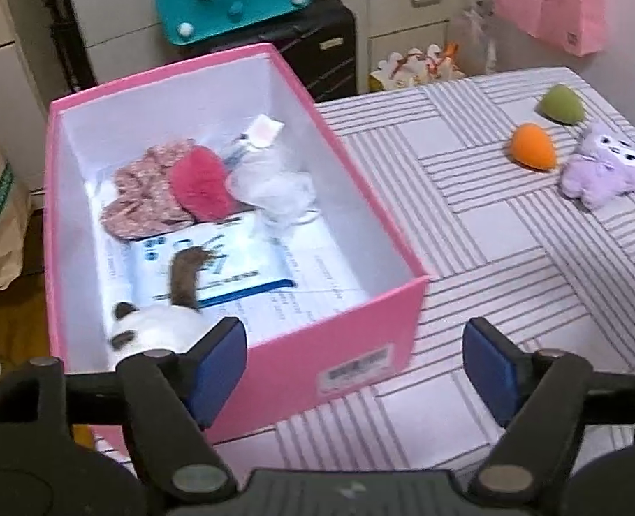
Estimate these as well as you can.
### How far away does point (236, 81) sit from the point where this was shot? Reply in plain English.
The distance from the camera to point (236, 81) is 43.8 cm.

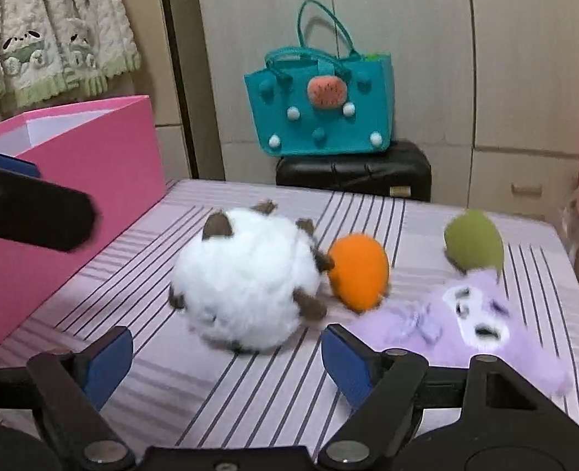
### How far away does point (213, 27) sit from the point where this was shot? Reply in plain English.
The distance from the camera to point (213, 27) is 94.7 cm.

